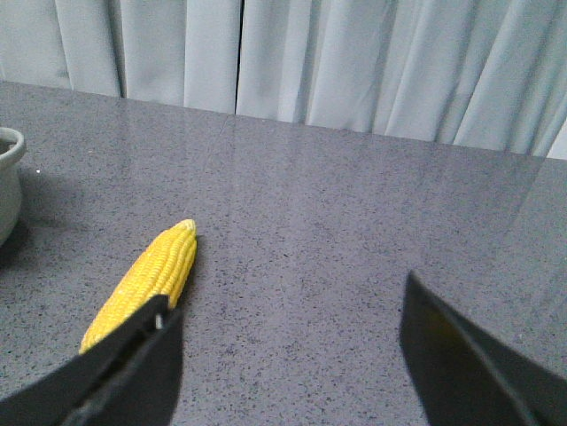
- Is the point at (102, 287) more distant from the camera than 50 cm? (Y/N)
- N
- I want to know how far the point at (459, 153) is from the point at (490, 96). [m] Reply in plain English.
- The Euclidean distance from the point at (459, 153) to the point at (490, 96) measures 0.102 m.
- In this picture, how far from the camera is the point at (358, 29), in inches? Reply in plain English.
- The distance between the lens and the point at (358, 29) is 26.7 in.
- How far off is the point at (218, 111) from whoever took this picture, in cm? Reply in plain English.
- The depth of the point at (218, 111) is 77.4 cm.
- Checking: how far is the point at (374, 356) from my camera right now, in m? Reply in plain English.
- From the viewpoint of this photo, the point at (374, 356) is 0.375 m away.
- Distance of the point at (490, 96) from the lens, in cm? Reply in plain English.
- The point at (490, 96) lies at roughly 72.5 cm from the camera.
